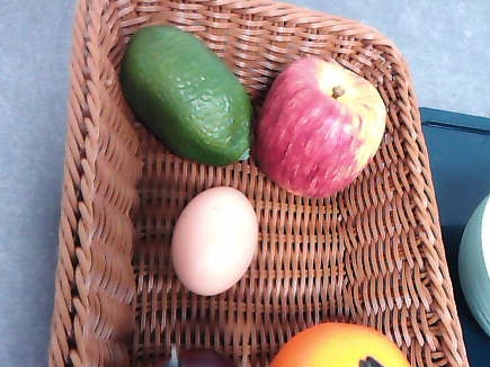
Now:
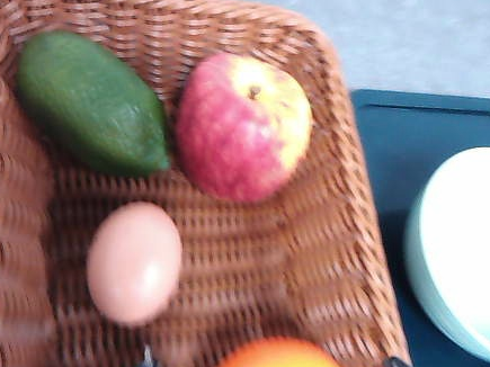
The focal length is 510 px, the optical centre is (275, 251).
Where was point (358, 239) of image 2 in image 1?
[422, 236]
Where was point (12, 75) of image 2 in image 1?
[119, 62]
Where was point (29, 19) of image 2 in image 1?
[138, 14]
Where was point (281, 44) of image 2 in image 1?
[357, 56]
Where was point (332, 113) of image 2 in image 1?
[403, 121]
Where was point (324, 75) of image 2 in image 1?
[398, 87]
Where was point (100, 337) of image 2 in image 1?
[175, 308]
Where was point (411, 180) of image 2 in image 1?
[464, 196]
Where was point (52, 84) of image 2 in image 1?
[159, 72]
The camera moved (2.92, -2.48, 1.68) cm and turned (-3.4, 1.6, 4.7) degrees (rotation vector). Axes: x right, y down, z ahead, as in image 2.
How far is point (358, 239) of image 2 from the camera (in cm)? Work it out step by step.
Same point in image 1: (422, 236)
Lens distortion: small
Corrected for the turn = (422, 236) rotated by (3.4, -1.6, -4.7) degrees = (404, 194)
Shift in x = 404 - 358 = 46 px
Pixels from centre = 404 - 275 = 129 px
Depth = (focal length · move right - pixels from centre · move ahead) / shift = (510 · 2.92 - 129 · 1.68) / 46 = (1489.2 - 216.72) / 46 = 1272.48 / 46 = 27.7 cm
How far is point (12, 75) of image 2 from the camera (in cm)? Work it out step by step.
Same point in image 1: (119, 62)
Lens distortion: small
Corrected for the turn = (119, 62) rotated by (3.4, -1.6, -4.7) degrees = (83, 39)
Shift in x = 83 - 12 = 71 px
Pixels from centre = 83 - 275 = -192 px
Depth = (focal length · move right - pixels from centre · move ahead) / shift = (510 · 2.92 - (-192) · 1.68) / 71 = (1489.2 - (-322.56)) / 71 = 1811.76 / 71 = 25.5 cm
